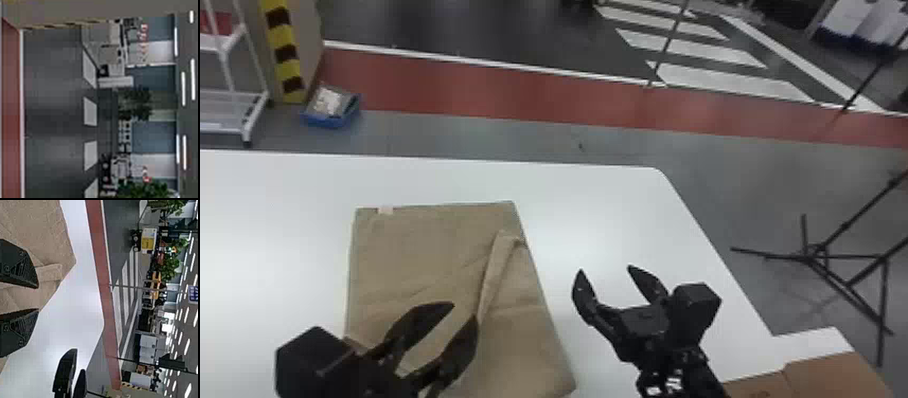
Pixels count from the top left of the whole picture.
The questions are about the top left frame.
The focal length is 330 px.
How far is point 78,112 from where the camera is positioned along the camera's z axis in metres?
6.183

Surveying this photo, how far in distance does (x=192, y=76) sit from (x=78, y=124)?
441.7 centimetres

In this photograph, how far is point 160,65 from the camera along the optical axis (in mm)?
10304

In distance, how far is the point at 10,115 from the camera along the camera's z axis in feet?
9.123

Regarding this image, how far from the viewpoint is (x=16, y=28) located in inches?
118.15

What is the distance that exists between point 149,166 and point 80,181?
4598mm

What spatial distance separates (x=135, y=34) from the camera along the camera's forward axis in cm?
1035.8

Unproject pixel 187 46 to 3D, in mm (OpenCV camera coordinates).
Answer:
(2236, -1340, 9486)

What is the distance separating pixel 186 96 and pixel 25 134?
6.865 metres

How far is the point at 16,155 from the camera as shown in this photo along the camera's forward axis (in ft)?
9.441

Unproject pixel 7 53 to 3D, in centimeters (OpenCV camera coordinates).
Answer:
(-78.4, -39.3, 277.1)

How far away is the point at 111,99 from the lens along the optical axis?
10.461m

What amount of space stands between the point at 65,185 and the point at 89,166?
8.055ft

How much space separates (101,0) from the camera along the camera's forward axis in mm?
2496

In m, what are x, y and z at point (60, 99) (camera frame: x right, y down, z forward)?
(-0.557, 0.001, 4.717)

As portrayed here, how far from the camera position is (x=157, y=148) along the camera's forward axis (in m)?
10.241

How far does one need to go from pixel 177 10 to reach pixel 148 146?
25.591 ft
